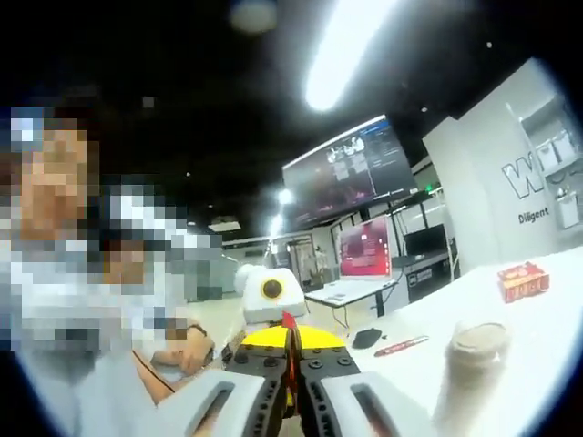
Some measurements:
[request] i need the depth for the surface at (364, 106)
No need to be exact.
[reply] 1875 millimeters
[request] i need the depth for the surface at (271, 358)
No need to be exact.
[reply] 73 millimeters
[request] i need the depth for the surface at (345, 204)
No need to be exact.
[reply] 767 millimeters
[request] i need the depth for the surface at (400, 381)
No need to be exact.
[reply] 232 millimeters
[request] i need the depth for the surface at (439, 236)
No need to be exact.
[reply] 2426 millimeters
